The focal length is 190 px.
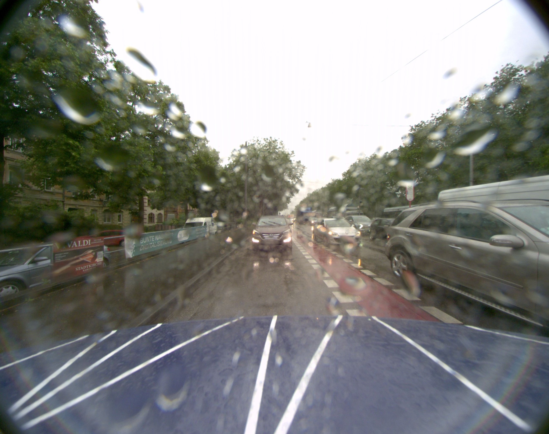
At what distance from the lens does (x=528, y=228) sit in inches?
121

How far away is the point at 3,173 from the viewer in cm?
930

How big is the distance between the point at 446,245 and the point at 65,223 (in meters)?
26.5

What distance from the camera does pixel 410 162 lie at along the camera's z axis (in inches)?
1415

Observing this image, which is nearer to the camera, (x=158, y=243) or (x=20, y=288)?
(x=20, y=288)

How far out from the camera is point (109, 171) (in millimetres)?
8439

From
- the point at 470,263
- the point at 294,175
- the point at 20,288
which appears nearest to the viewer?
the point at 470,263

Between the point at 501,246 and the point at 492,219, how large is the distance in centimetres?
44

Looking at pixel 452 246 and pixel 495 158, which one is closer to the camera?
pixel 452 246

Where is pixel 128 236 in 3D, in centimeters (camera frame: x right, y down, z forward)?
(-1294, 154, 1691)

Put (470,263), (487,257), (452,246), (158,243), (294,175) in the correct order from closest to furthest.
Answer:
(487,257) → (470,263) → (452,246) → (158,243) → (294,175)

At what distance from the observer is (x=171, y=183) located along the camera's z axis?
19283mm

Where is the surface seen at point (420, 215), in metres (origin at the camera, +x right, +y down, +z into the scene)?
(3.15, -0.08, 4.20)

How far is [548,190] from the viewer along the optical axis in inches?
169

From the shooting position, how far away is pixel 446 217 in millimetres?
3467

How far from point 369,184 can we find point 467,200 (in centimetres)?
4875

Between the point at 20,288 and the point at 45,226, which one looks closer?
the point at 20,288

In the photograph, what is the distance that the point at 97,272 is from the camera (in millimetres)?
4974

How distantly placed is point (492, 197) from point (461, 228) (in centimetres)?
362

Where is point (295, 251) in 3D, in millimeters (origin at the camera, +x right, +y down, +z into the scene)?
(948, 1550, 9172)

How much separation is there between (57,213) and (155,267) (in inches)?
769

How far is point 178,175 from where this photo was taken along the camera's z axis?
20670 millimetres

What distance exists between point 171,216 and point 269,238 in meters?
48.6
